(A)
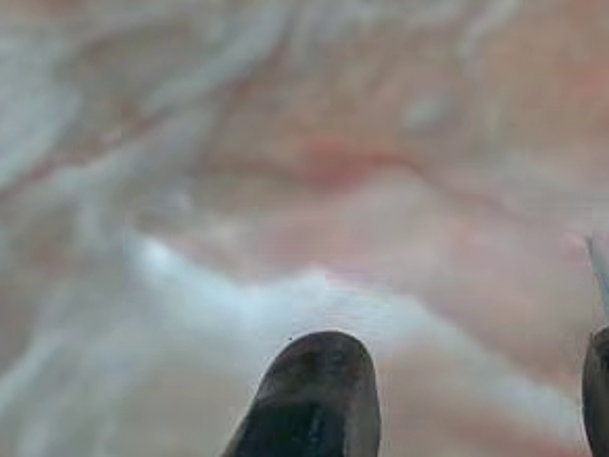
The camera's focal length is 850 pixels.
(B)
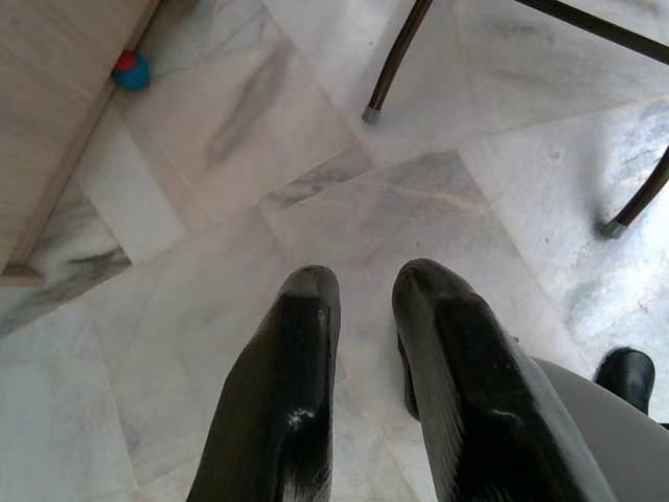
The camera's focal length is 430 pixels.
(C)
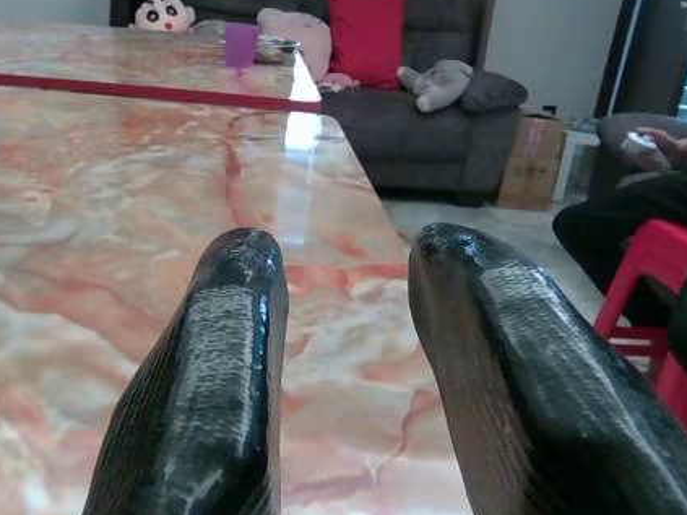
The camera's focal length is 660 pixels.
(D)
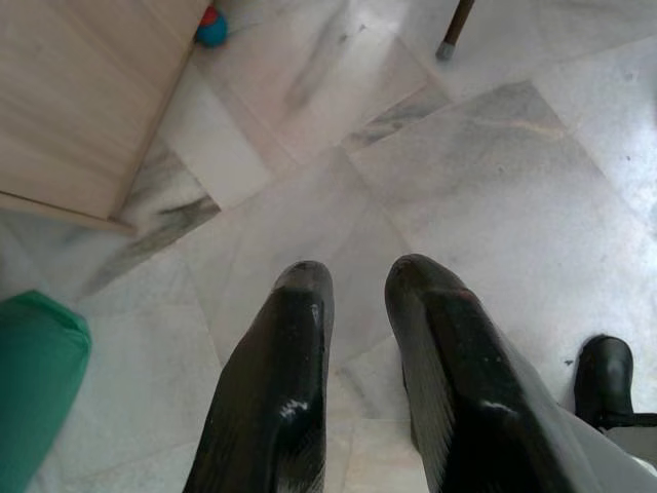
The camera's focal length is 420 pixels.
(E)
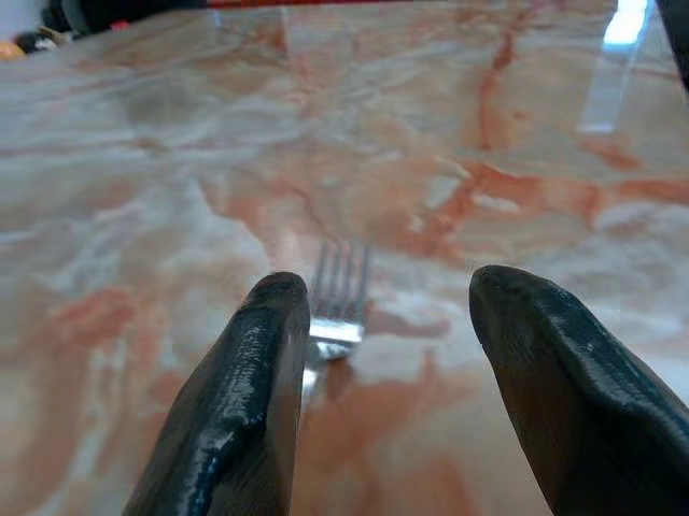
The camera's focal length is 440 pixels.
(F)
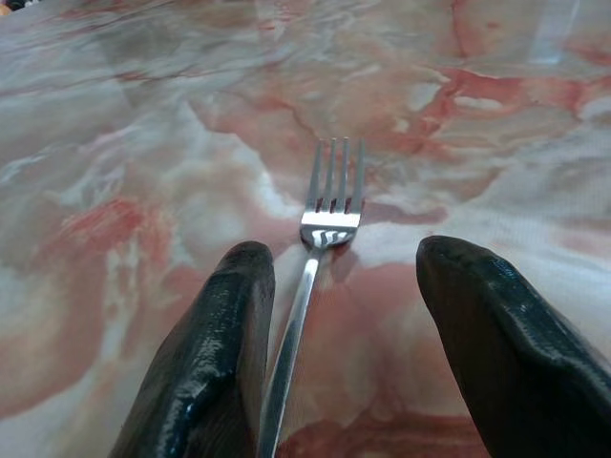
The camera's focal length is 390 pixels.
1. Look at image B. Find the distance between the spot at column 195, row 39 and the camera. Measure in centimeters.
76.6cm.
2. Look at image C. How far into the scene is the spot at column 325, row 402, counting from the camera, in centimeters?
32.1cm, roughly.
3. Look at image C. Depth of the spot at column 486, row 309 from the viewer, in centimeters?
7.4cm, roughly.
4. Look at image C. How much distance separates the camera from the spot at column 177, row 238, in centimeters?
The spot at column 177, row 238 sits about 47.1cm away.
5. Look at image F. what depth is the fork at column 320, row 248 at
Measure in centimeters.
Estimated at 14.8cm.
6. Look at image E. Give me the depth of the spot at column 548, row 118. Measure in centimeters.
I'd estimate 30.3cm.
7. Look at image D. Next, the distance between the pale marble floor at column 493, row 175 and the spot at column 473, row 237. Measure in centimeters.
Straight line: 10.9cm.
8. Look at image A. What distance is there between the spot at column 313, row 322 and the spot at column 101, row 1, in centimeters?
Around 22.5cm.
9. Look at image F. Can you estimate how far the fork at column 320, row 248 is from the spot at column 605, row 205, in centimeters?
Straight line: 10.9cm.
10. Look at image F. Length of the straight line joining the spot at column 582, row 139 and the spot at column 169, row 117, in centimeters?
About 23.6cm apart.
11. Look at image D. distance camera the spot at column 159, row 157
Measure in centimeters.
The spot at column 159, row 157 sits about 77.0cm away.
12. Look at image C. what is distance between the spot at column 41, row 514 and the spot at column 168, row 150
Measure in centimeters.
50.2cm
